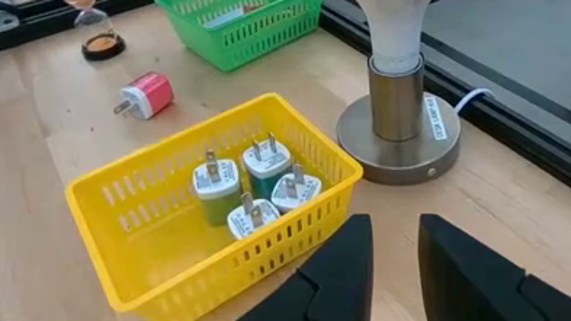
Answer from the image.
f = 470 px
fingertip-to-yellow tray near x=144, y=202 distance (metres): 0.259
